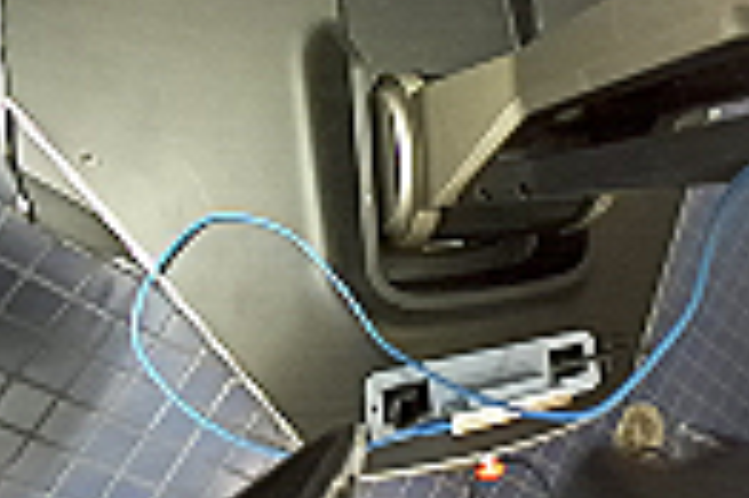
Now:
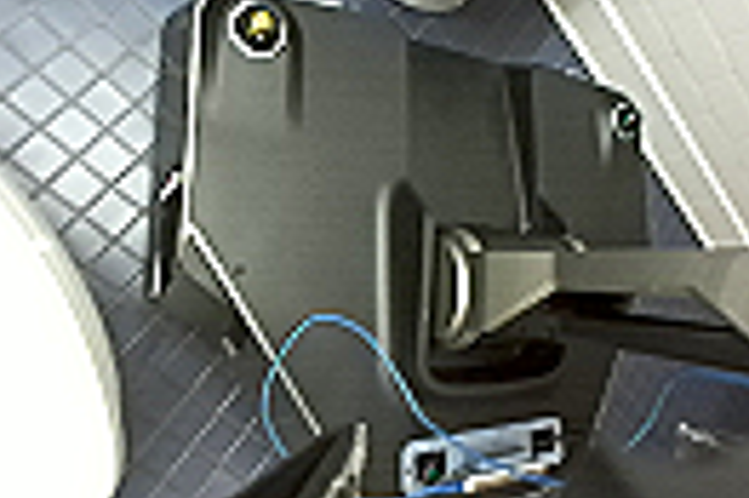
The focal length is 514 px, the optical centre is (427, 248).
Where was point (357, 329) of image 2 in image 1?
[273, 227]
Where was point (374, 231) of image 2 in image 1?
[290, 99]
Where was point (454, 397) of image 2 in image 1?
[428, 312]
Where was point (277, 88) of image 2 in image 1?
out of view
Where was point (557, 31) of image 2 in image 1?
out of view
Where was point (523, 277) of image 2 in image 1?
[476, 106]
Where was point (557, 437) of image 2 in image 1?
[589, 357]
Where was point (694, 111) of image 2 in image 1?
out of view
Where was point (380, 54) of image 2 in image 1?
out of view
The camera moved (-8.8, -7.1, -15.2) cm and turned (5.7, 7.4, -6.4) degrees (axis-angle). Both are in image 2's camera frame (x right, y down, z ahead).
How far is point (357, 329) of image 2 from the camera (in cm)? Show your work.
In image 1: (273, 227)
Lens distortion: small
With the camera's turn undone = (273, 227) rotated by (-5.7, -7.4, 6.4) degrees = (198, 257)
Parallax in x = 198 − 357 = -159 px
Pixels from centre = 198 − 427 = -229 px
Depth = (focal length × move right − pixels from centre × move ahead) ÷ parallax = (514 × (-8.8) − (-229) × (-15.2)) ÷ (-159) = (-4523.2 − 3480.8) ÷ (-159) = -8004 ÷ (-159) = 50.3 cm
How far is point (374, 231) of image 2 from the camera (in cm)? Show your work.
In image 1: (290, 99)
Lens distortion: small
With the camera's turn undone = (290, 99) rotated by (-5.7, -7.4, 6.4) degrees = (236, 130)
Parallax in x = 236 − 374 = -138 px
Pixels from centre = 236 − 427 = -191 px
Depth = (focal length × move right − pixels from centre × move ahead) ÷ parallax = (514 × (-8.8) − (-191) × (-15.2)) ÷ (-138) = (-4523.2 − 2903.2) ÷ (-138) = -7426.4 ÷ (-138) = 53.8 cm
